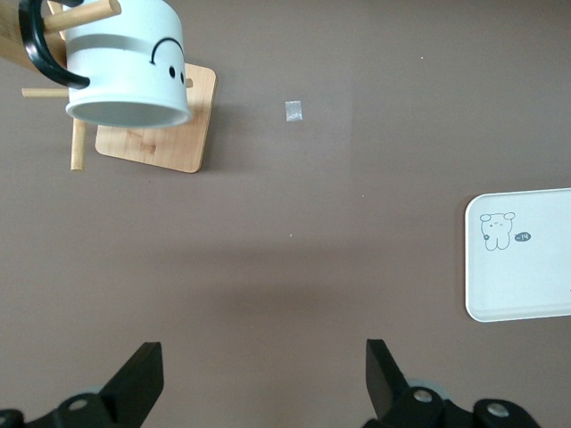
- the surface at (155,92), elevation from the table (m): 0.28
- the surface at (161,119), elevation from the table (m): 0.20
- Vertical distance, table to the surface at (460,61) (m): 0.00
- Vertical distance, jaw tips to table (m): 0.40
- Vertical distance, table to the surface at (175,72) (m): 0.26
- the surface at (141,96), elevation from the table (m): 0.28
